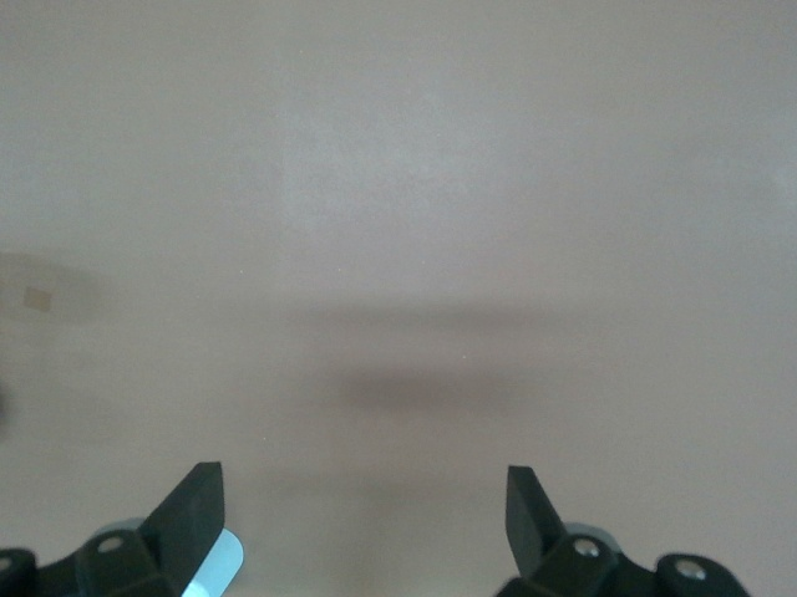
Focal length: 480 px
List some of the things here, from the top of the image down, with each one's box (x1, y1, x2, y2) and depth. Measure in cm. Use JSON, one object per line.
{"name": "small tan tape piece", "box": [24, 286, 52, 312], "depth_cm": 54.7}
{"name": "light blue plastic strip", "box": [182, 529, 244, 597], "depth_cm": 56.9}

